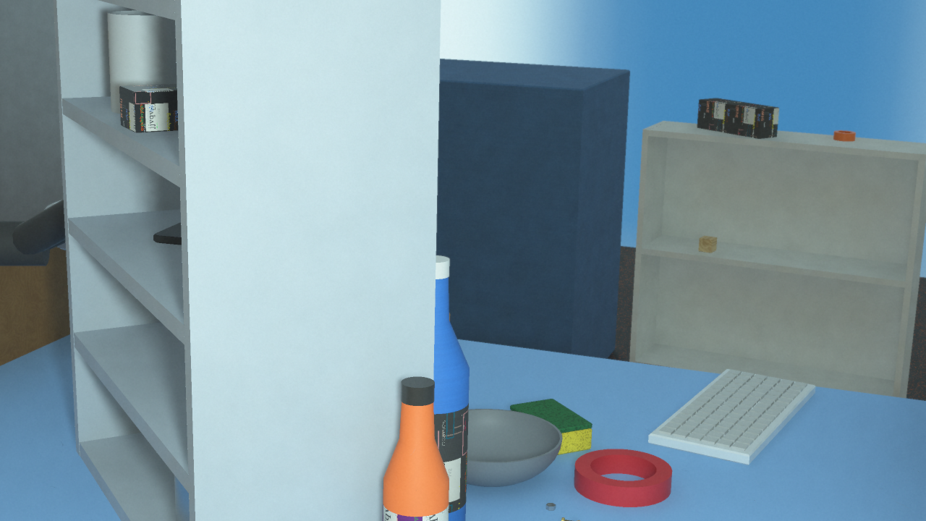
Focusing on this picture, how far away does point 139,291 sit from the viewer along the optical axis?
1.255 meters

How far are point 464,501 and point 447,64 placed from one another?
121.40 inches

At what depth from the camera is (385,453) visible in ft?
4.044

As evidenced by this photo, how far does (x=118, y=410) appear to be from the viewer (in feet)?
5.247

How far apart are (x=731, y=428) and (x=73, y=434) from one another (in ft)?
2.714

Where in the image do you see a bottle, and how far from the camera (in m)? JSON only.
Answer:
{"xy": [416, 461], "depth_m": 1.182}

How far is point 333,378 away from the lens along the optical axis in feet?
3.900

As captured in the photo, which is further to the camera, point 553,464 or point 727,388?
point 727,388

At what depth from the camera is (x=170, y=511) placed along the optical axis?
1.408 meters

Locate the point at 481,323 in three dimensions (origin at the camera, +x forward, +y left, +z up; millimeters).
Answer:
(4029, -56, -190)

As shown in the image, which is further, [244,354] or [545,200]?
[545,200]

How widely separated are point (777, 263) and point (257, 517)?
7.433 ft

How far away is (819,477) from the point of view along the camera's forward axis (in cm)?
158.1

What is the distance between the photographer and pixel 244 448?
1.163 m

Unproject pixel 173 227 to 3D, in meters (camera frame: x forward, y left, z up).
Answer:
(1.448, 0.315, 0.036)

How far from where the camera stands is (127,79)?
1365 millimetres

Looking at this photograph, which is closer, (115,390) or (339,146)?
(339,146)

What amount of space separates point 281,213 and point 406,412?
0.209 metres
